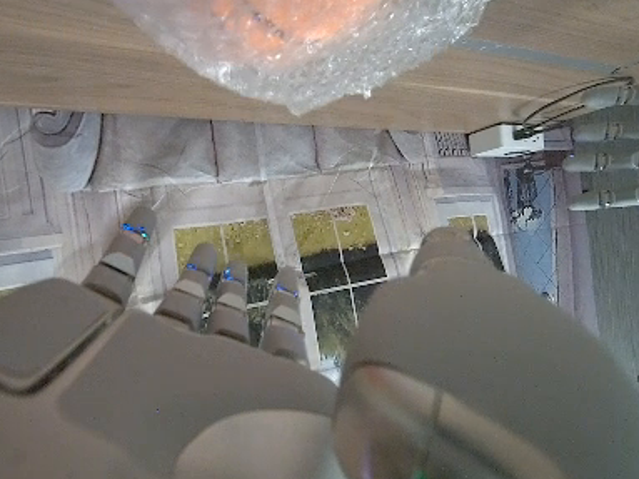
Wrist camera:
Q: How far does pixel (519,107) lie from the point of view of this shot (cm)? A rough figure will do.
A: About 75 cm
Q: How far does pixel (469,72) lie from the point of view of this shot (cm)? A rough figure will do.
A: About 55 cm
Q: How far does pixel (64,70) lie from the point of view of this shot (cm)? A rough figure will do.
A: About 35 cm
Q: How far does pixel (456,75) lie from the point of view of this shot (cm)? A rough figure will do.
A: About 55 cm
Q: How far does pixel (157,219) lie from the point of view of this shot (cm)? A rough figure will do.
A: About 49 cm
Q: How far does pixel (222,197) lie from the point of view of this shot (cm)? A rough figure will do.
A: About 56 cm
